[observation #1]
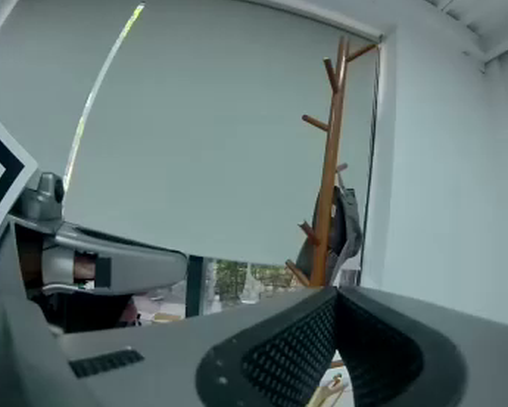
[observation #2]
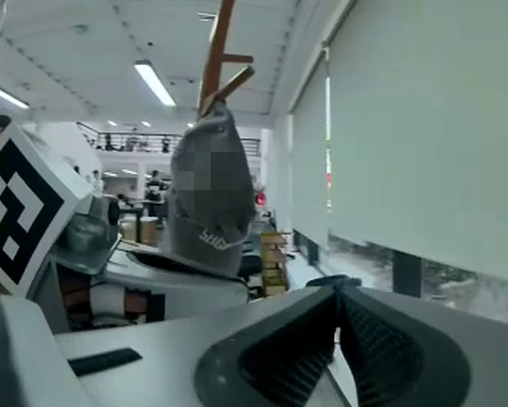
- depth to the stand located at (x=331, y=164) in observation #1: 50 cm
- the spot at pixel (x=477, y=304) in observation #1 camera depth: 94 cm
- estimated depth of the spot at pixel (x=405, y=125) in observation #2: 72 cm
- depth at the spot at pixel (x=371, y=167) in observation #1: 120 cm
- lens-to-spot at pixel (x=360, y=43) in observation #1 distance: 123 cm
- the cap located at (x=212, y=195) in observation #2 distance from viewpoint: 30 cm
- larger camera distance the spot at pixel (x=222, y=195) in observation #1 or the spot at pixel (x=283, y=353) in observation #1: the spot at pixel (x=222, y=195) in observation #1
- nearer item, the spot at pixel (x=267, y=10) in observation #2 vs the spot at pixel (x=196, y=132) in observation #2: the spot at pixel (x=196, y=132) in observation #2
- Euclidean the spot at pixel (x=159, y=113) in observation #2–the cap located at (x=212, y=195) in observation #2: 481 cm
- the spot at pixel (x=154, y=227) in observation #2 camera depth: 507 cm
